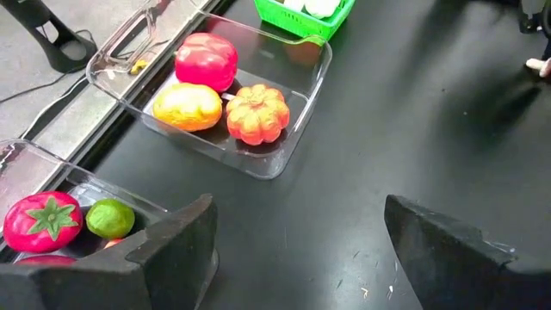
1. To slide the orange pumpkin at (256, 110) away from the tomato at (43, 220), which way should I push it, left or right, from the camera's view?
right
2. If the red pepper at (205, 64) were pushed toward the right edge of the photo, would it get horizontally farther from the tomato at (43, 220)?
yes
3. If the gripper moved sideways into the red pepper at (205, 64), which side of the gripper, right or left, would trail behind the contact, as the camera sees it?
right
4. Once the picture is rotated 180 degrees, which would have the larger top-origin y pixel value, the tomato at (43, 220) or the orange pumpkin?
the orange pumpkin
